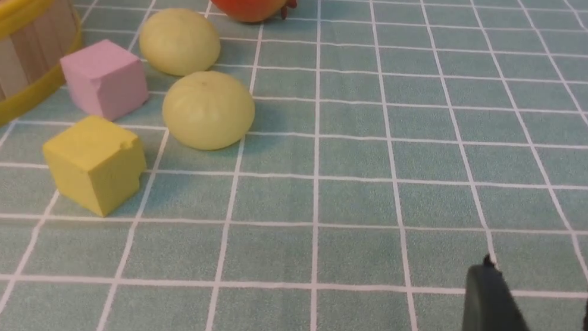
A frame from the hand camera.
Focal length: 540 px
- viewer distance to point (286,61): 17 inches
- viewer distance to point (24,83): 14 inches
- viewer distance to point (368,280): 11 inches
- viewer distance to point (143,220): 12 inches
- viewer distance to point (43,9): 14 inches
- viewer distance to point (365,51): 18 inches
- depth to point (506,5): 20 inches
